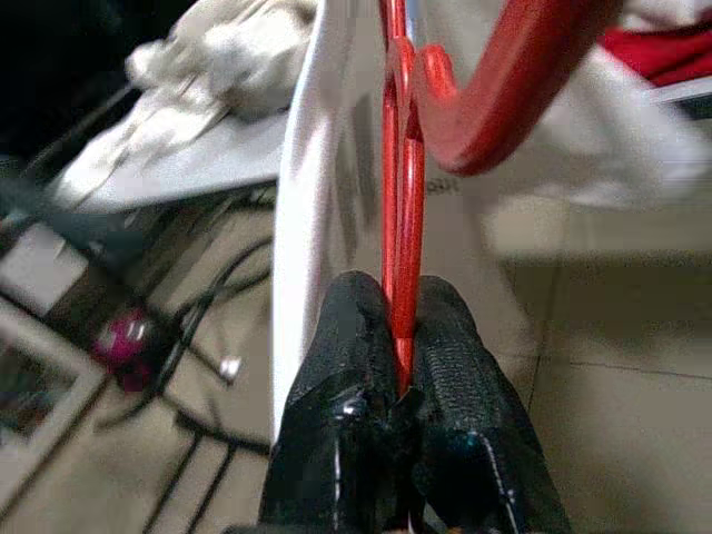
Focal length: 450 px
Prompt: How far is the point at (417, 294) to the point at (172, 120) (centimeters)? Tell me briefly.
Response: The point at (417, 294) and the point at (172, 120) are 69.7 cm apart.

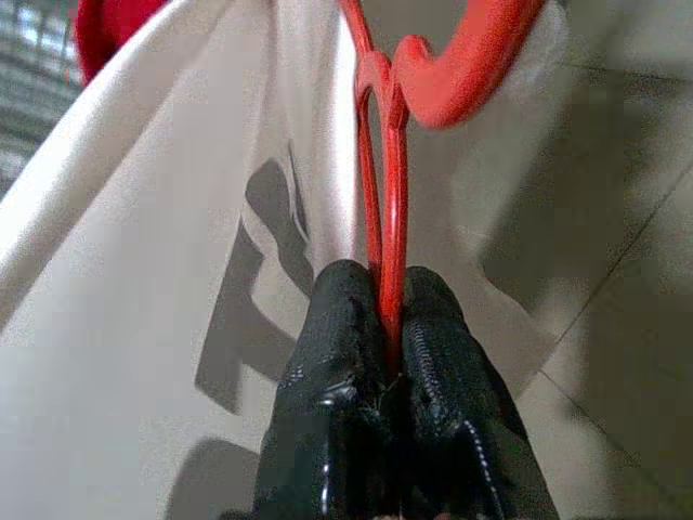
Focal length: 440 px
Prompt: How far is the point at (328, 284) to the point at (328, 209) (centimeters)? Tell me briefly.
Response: The point at (328, 284) and the point at (328, 209) are 4.2 cm apart.

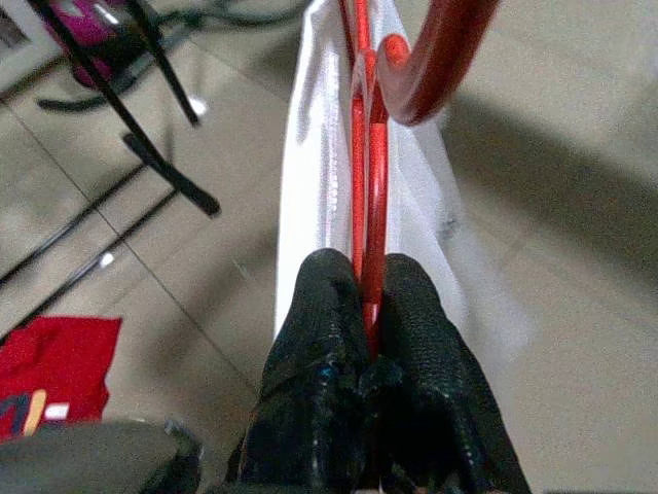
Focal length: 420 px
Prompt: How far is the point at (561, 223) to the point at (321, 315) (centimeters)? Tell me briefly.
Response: The point at (561, 223) and the point at (321, 315) are 92.4 cm apart.

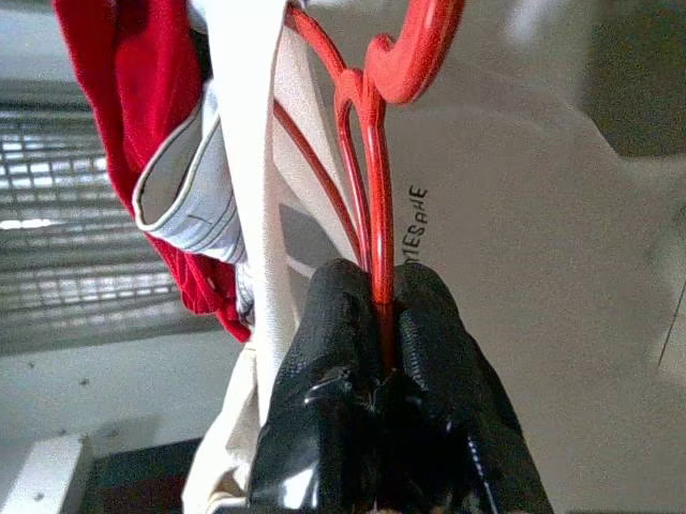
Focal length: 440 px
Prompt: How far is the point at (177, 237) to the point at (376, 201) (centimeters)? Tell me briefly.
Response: The point at (177, 237) and the point at (376, 201) are 21.8 cm apart.

